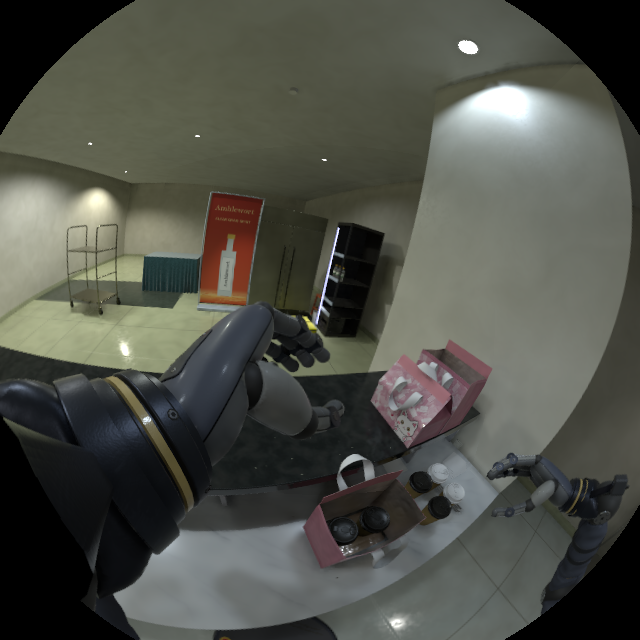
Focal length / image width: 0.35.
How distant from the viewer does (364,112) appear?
4.902ft

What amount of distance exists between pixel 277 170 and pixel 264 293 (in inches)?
118.06

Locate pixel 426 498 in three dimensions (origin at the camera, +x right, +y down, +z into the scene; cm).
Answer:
(41.3, 69.2, 59.6)

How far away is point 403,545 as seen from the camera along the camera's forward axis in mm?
306

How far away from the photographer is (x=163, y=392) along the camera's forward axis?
59 mm

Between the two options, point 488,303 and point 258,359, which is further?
point 488,303

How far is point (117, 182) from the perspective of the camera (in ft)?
14.057

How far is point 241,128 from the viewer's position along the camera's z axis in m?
2.156

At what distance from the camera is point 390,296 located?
366.4 centimetres

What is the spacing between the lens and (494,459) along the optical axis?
0.652m

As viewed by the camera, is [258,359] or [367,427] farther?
[367,427]

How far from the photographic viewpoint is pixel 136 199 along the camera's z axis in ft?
18.611

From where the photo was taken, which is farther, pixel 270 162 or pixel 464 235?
pixel 270 162

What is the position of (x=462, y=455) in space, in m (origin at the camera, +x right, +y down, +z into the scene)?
(0.716, 0.681, 0.811)

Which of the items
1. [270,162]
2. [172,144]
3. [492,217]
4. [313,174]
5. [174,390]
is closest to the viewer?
[174,390]

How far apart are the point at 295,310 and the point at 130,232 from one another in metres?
7.901

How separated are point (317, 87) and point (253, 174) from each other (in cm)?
445.5

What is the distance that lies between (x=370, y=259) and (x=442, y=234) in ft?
8.649

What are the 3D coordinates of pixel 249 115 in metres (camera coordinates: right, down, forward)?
(-0.853, -2.475, 1.787)

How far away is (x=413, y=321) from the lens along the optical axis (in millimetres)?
1267

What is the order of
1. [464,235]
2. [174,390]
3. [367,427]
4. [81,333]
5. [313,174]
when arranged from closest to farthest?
[174,390] < [367,427] < [464,235] < [81,333] < [313,174]

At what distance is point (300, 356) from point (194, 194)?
9334 mm

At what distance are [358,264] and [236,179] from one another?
16.280 feet
